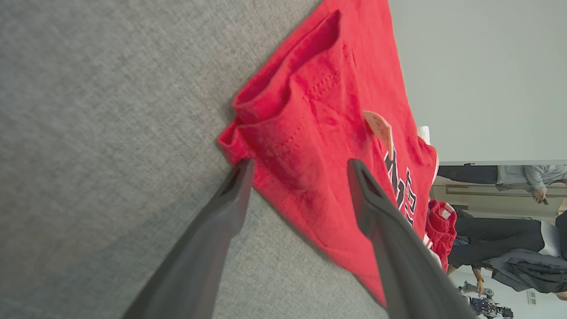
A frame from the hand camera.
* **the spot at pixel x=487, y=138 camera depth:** 70.1 centimetres.
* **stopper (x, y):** Not in the image.
